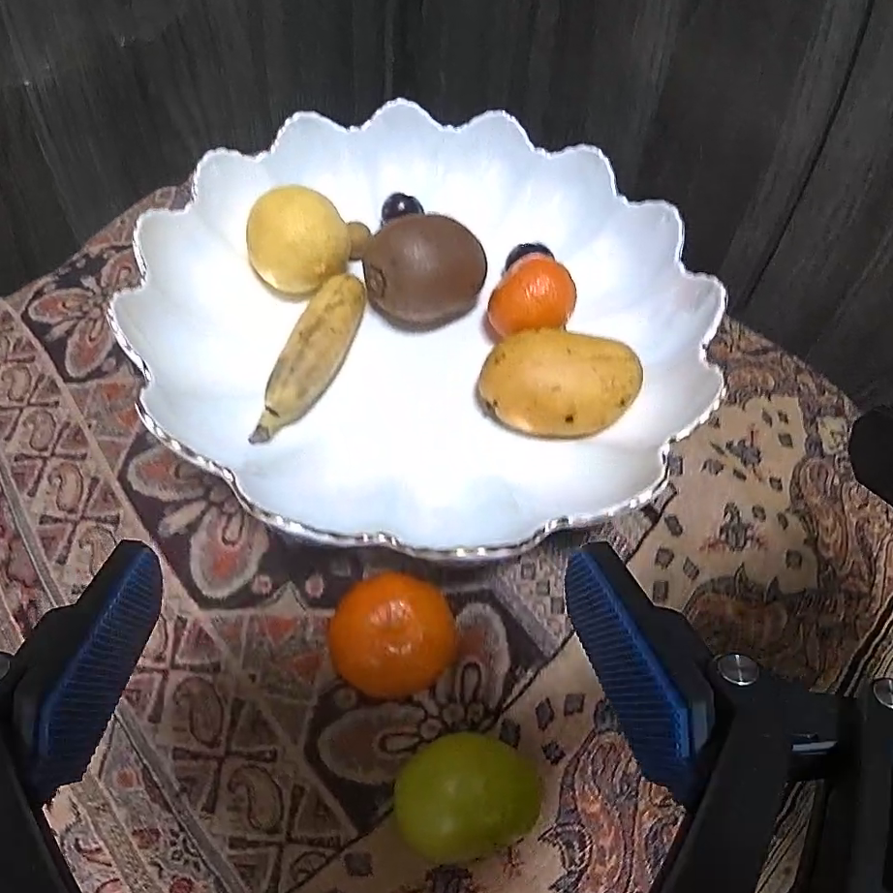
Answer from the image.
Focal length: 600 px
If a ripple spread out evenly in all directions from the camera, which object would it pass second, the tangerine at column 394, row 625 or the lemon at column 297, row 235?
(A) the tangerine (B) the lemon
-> (B) the lemon
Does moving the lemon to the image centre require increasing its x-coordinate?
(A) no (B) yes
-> (B) yes
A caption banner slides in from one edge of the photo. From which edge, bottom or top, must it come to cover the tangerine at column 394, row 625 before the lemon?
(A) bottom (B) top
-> (A) bottom
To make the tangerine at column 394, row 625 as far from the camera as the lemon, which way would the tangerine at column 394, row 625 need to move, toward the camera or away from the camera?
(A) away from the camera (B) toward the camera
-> (A) away from the camera
